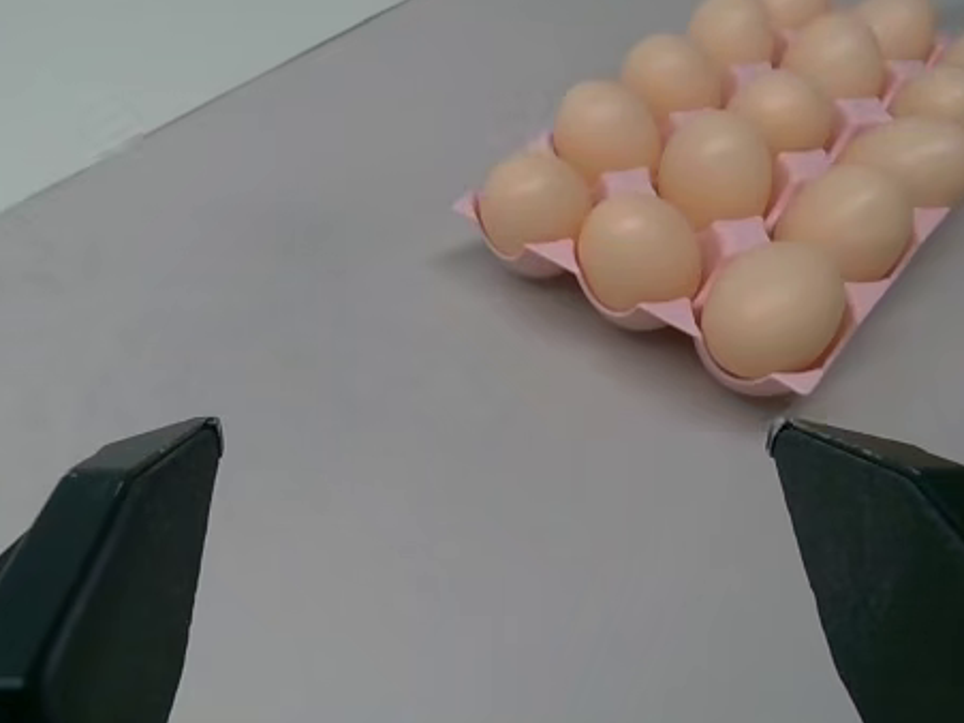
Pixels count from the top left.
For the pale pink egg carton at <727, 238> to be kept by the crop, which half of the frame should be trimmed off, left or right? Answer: left
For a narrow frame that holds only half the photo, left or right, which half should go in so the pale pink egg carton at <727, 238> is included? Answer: right
